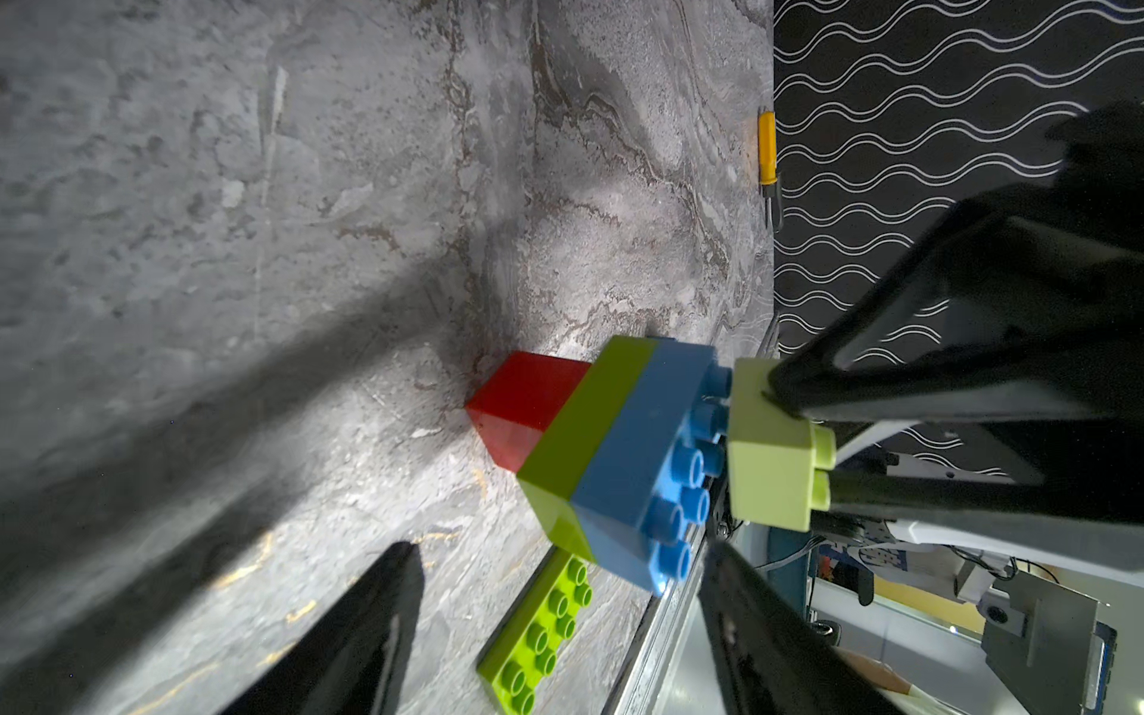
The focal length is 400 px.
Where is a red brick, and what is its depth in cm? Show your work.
Position in the image: (527, 397)
Opposite edges: (486, 446), (549, 356)
Size in pixels = sqrt((549 - 486)^2 + (446 - 356)^2) = 110 px
Actual size ≈ 4.0 cm
Depth = focal length * actual size / size in pixels = 400 * 4.0 / 110 = 14.5 cm
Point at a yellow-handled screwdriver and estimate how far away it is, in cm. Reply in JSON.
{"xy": [767, 149], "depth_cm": 46.8}
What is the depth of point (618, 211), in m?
0.23
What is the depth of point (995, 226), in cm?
11.1
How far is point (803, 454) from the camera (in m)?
0.11
